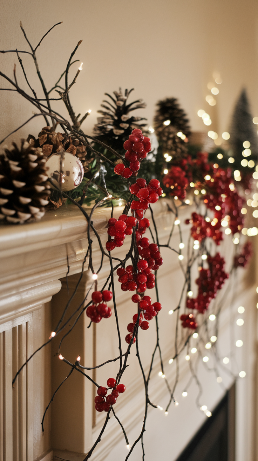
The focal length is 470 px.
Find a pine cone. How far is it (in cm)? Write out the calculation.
Location: (59, 144)
Opposite edges: (29, 134), (86, 154)
Size in the image = √((86 - 29)² + (154 - 134)²) = 60 px
True size ≈ 6.6 cm
Distance from the camera = focal length × true size / size in the image = 470 × 6.6 / 60 = 51.7 cm
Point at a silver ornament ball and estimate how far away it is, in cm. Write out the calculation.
Location: (65, 170)
Opposite edges: (52, 154), (76, 187)
Size in the image = √((76 - 52)² + (187 - 154)²) = 41 px
True size ≈ 4.2 cm
Distance from the camera = focal length × true size / size in the image = 470 × 4.2 / 41 = 48.1 cm
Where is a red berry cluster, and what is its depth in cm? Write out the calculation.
Location: (209, 283)
Opposite edges: (197, 309), (221, 256)
Size in the image = √((221 - 197)² + (309 - 256)²) = 58 px
True size ≈ 10.5 cm
Distance from the camera = focal length × true size / size in the image = 470 × 10.5 / 58 = 85.1 cm
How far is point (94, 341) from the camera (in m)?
0.606
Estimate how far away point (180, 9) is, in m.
1.059
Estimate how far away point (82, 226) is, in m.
0.464
